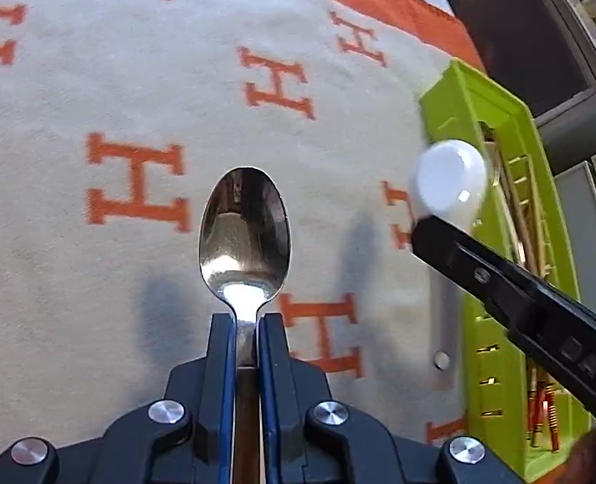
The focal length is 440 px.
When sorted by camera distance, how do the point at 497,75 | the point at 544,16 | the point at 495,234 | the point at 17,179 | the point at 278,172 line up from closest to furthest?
the point at 17,179
the point at 278,172
the point at 495,234
the point at 544,16
the point at 497,75

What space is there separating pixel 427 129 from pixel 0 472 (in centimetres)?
34.2

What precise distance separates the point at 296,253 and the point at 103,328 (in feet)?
0.34

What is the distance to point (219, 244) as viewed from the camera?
0.13 metres

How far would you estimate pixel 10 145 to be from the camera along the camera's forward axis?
0.16 metres

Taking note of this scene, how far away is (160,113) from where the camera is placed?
0.682 feet

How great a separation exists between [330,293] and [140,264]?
0.10 m

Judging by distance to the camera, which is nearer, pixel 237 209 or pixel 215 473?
pixel 215 473

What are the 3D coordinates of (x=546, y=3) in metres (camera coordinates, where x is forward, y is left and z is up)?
(0.669, -0.508, 0.450)

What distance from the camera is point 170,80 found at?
0.22 metres

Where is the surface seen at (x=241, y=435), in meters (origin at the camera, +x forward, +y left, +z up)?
(0.101, 0.013, -0.049)

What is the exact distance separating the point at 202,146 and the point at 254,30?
0.347 feet

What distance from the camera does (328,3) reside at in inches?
12.67

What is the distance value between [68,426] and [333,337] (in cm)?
13.4

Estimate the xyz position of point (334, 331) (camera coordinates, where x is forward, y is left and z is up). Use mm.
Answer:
(224, -20, -46)

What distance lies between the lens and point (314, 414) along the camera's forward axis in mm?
81

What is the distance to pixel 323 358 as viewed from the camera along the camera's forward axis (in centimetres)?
21.5

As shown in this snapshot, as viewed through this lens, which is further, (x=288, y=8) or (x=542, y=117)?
(x=542, y=117)

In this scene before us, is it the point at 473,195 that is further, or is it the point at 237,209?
the point at 473,195

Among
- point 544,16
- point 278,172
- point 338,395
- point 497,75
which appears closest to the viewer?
point 338,395

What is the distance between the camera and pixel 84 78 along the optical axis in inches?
7.48

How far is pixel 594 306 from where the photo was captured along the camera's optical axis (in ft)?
1.99

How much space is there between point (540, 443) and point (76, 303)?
13.04 inches
